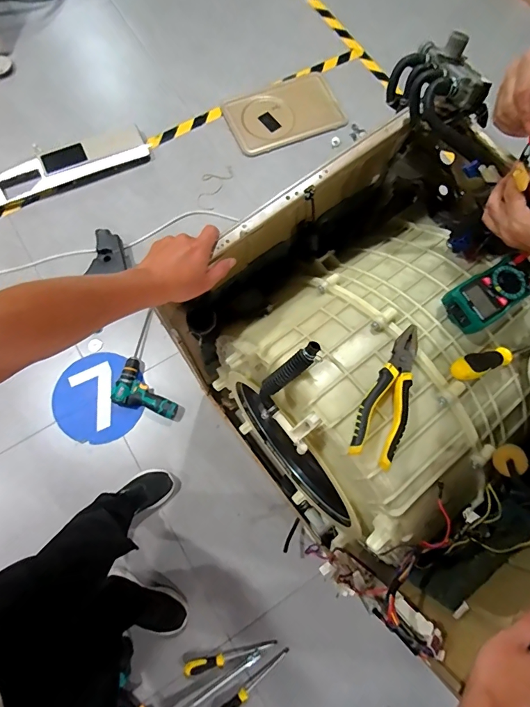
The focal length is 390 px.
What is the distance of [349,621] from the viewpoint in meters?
1.152

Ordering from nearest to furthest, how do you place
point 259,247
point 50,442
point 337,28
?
point 259,247, point 50,442, point 337,28

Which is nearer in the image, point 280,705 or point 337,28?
point 280,705

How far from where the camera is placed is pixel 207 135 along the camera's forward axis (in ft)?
4.893

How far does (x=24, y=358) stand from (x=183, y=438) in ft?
3.158

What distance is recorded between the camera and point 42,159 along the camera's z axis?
1.379 meters

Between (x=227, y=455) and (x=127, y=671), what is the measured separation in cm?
60.1

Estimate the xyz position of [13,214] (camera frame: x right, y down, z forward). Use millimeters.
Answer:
(-897, -495, 1396)

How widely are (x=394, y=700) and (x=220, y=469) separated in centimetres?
74.3

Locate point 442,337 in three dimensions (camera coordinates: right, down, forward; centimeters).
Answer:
(25.3, -2.2, 55.7)

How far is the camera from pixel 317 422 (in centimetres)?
52.1

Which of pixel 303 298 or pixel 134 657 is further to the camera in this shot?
pixel 134 657

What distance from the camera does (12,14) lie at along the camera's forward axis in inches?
60.77

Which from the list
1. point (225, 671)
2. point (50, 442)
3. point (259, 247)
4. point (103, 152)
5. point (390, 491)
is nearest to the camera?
point (390, 491)

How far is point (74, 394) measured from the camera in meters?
1.249

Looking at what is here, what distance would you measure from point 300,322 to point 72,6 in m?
1.906

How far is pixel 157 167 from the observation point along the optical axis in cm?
144.6

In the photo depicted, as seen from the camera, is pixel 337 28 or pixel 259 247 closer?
pixel 259 247

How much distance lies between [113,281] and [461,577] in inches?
23.63

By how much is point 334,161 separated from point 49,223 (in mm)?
1257

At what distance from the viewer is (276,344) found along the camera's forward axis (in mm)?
570

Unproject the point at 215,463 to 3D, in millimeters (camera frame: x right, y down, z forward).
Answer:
(-150, 335, 1197)

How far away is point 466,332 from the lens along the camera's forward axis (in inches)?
21.30
